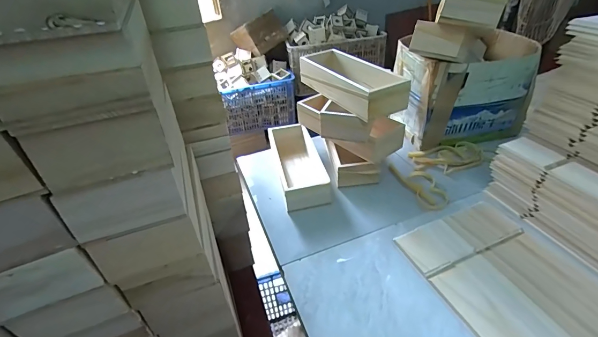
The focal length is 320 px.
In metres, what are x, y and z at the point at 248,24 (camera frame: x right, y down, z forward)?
(-0.301, -0.861, 1.904)

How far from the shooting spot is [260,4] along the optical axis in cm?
216.8

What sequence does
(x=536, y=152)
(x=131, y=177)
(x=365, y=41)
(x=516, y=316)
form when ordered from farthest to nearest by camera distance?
(x=365, y=41)
(x=536, y=152)
(x=516, y=316)
(x=131, y=177)

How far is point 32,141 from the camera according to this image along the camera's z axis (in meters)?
0.246

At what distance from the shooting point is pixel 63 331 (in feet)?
1.190

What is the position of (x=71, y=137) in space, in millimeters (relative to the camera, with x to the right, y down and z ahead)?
(-182, -25, 254)

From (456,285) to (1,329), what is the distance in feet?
1.952

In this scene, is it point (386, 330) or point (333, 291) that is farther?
point (333, 291)

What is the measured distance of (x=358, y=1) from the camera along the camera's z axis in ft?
7.779

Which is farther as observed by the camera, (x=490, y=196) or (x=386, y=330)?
(x=490, y=196)

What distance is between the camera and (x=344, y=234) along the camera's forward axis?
0.636 metres

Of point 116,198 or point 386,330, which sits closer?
point 116,198

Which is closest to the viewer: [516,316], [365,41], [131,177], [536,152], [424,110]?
[131,177]

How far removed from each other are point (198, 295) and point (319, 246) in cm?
26.7

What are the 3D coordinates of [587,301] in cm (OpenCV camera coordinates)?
(44.6, 20.6, 49.0)

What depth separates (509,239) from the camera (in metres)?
0.591

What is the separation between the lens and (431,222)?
0.645 meters

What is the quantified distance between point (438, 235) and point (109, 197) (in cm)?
55.9

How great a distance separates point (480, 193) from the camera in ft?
2.289

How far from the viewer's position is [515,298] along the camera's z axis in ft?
1.613

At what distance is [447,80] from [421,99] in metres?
0.072

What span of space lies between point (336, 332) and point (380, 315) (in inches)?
2.95

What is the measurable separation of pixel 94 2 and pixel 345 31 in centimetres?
197.3
